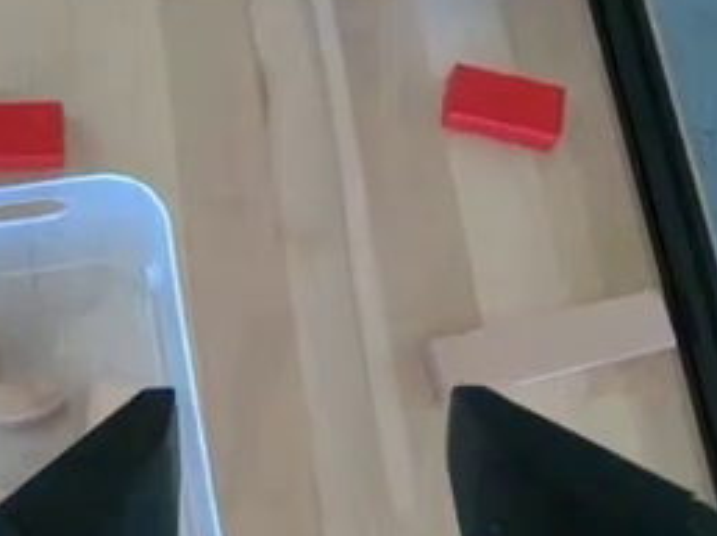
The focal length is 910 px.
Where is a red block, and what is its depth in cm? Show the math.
Pixel: (504, 106)
Edges: (446, 94), (563, 120)
Apparent span = √((563 − 446)² + (120 − 94)²) = 120 px
Physical span ≈ 6.2 cm
Distance from the camera = focal length × physical span ÷ apparent span = 910 × 6.2 ÷ 120 = 47.0 cm
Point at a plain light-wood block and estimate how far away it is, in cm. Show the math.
Pixel: (554, 342)
Edges: (428, 369), (668, 320)
Apparent span = √((668 − 428)² + (369 − 320)²) = 245 px
Physical span ≈ 12.4 cm
Distance from the camera = focal length × physical span ÷ apparent span = 910 × 12.4 ÷ 245 = 46.1 cm
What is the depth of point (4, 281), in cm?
43.3
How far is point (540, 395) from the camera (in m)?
0.439
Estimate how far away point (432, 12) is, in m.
0.496
